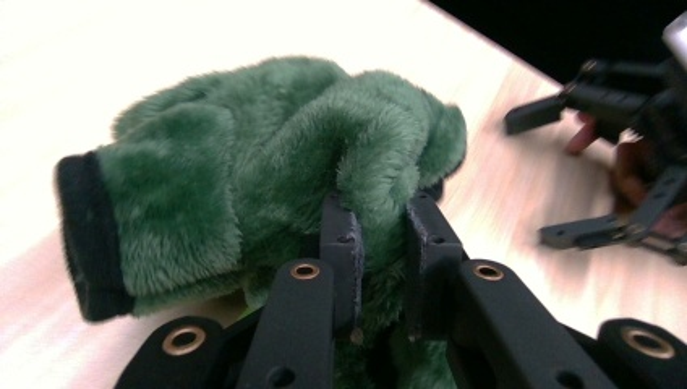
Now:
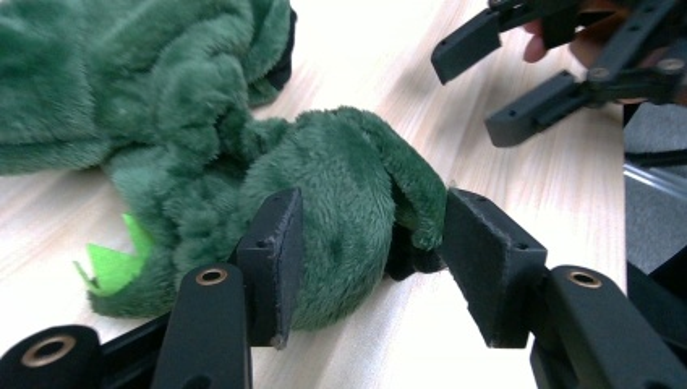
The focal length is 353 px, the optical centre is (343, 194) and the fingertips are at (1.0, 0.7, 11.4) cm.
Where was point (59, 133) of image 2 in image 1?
[201, 276]
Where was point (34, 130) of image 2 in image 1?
[177, 279]
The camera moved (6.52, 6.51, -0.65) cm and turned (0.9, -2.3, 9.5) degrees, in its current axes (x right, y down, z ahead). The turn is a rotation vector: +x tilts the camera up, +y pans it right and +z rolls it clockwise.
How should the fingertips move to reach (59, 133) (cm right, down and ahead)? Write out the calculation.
Same point in image 1: (201, 276)
Lens distortion: small
Without the rotation = (201, 276) rotated by (-0.9, 2.3, -9.5) degrees = (232, 302)
Disparity in x = 232 - 59 = 173 px
Pixels from centre = 232 - 343 = -111 px
Depth = (focal length × move right - pixels from centre × move ahead) / disparity = (353 × 6.52 - (-111) × (-0.65)) / 173 = (2301.56 - 72.15) / 173 = 2229.41 / 173 = 12.9 cm
Right of the camera = (x - centre x) × depth / focal length = (59 - 343) × 12.9 / 353 = -10.4 cm
Down from the camera = (y - centre y) × depth / focal length = (133 - 194) × 12.9 / 353 = -2.2 cm
From the fingertips = (right, down, depth) - fingertips = (-10.4, -2.2, 12.9) - (1.0, 0.7, 11.4) = (-11.4, -2.9, 1.5) cm
Is that point where the fingertips would close? no
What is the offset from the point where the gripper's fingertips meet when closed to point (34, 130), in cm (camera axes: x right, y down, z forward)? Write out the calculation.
Same point in image 1: (177, 279)
Lens distortion: small
Without the rotation = (177, 279) rotated by (-0.9, 2.3, -9.5) degrees = (210, 308)
Disparity in y = 308 - 130 = 178 px
Pixels from centre = 308 - 194 = 114 px
Depth = (focal length × move down - pixels from centre × move ahead) / disparity = (353 × 6.51 - 114 × (-0.65)) / 178 = (2298.03 - (-74.1)) / 178 = 2372.13 / 178 = 13.3 cm
Right of the camera ≈ -11.8 cm
Down from the camera ≈ -2.5 cm
From the fingertips = (right, down, depth) - fingertips = (-11.8, -2.5, 13.3) - (1.0, 0.7, 11.4) = (-12.8, -3.2, 1.9) cm
Is that point where the fingertips would close? no
